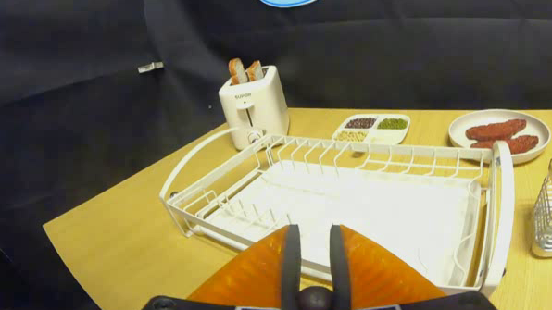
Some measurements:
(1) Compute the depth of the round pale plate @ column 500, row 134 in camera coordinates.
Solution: 0.450 m.
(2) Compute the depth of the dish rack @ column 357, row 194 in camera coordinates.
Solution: 0.443 m.
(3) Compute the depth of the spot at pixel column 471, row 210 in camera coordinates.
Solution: 0.330 m.
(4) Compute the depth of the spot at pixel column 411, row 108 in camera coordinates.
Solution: 0.747 m.
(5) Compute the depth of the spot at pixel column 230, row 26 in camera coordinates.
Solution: 0.874 m.
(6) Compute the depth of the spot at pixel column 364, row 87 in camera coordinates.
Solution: 0.779 m.
